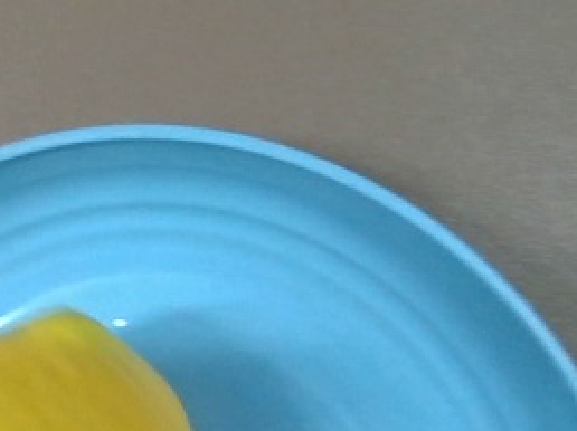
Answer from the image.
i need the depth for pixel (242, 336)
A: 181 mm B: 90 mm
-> A
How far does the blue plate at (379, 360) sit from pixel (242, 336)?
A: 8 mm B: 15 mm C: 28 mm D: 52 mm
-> C
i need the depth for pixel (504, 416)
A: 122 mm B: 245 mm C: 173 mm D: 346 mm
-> C
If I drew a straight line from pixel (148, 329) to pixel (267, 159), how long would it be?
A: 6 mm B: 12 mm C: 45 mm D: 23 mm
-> C
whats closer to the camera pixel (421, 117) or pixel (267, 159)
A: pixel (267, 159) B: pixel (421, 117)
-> A
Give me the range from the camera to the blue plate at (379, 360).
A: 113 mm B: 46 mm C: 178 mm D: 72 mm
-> C
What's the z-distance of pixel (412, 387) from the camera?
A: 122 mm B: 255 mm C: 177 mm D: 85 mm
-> C
